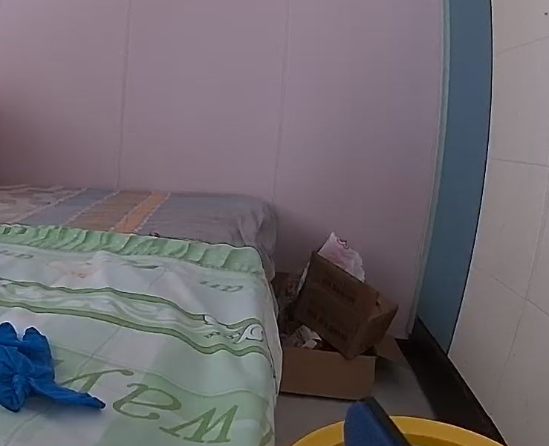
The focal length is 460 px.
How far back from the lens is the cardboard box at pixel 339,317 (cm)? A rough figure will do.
Estimated at 145 cm.
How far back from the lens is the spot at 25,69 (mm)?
I'd say 1599 mm.
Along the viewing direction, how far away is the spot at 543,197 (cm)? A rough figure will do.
Depth: 95 cm.
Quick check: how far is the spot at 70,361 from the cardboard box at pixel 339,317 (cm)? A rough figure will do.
Somewhere around 116 cm.
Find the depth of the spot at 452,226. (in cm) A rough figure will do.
The camera is 150 cm from the spot at 452,226.
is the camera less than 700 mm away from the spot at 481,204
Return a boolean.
False
